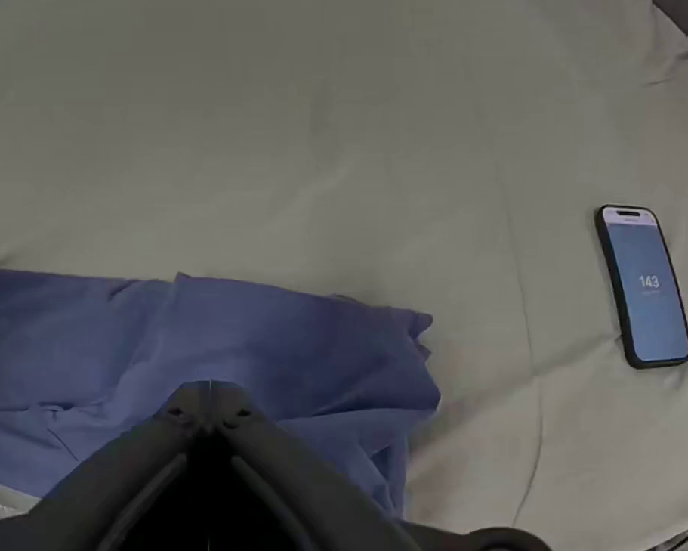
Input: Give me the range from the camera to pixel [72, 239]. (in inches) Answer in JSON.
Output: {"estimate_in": 12.5}
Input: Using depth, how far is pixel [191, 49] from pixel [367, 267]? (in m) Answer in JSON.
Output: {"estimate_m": 0.381}
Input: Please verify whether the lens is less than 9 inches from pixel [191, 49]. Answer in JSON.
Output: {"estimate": false}
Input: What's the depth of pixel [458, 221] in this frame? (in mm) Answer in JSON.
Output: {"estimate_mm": 356}
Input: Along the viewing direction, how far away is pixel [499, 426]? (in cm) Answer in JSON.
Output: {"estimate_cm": 27.6}
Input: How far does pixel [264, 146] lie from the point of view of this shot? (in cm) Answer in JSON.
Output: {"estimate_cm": 38.6}
